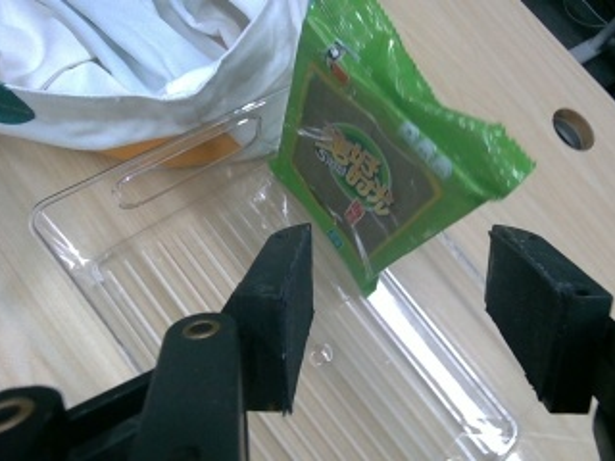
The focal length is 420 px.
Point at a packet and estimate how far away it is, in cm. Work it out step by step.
Position in the image: (389, 162)
Edges: (302, 34), (447, 225)
Apparent size = sqrt((447 - 302)**2 + (225 - 34)**2) = 240 px
Real size ~ 10.6 cm
Distance = focal length * real size / apparent size = 420 * 10.6 / 240 = 18.6 cm
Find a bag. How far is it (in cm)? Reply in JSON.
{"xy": [91, 73], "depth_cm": 26.0}
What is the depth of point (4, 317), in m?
0.222
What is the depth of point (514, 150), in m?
0.158
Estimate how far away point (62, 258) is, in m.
0.240
